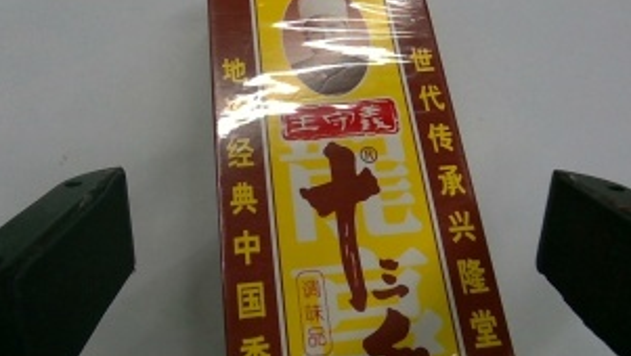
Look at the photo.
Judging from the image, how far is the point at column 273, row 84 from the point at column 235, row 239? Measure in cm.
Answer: 4.0 cm
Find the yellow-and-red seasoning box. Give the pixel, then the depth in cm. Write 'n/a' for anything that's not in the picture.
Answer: column 351, row 183, 10.3 cm
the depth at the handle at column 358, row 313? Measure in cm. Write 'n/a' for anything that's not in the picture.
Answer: n/a
